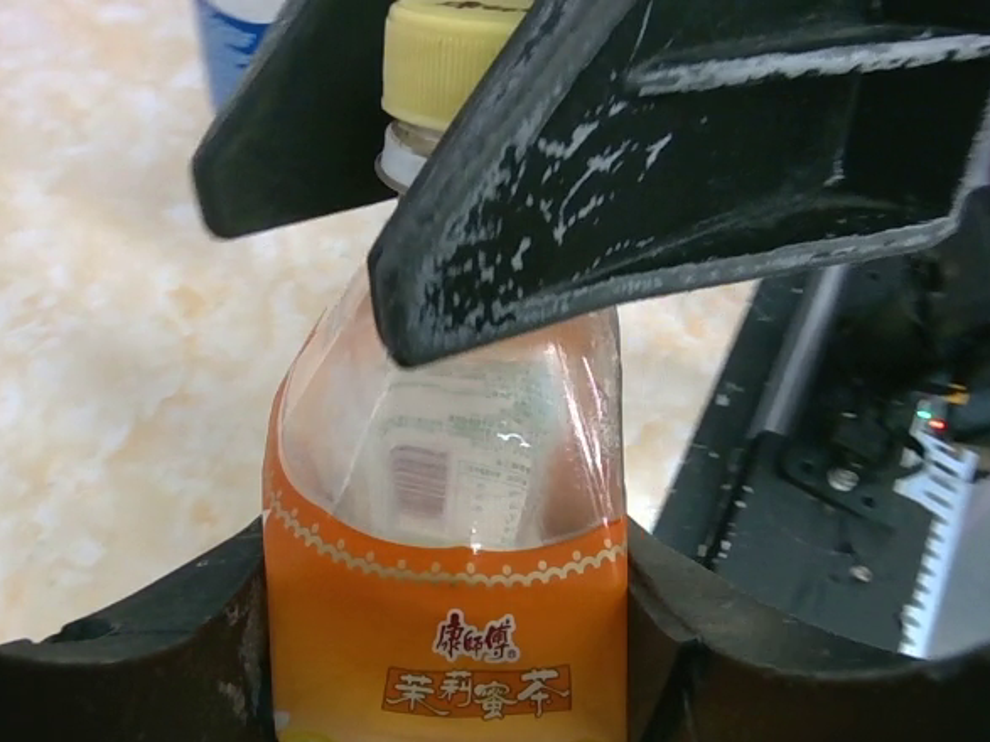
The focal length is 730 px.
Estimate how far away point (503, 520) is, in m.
0.090
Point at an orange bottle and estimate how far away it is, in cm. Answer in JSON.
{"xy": [446, 540], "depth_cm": 8.8}
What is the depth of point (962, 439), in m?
0.445
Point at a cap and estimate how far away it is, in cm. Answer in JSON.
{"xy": [446, 34], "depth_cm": 8.0}
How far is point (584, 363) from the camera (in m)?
0.096
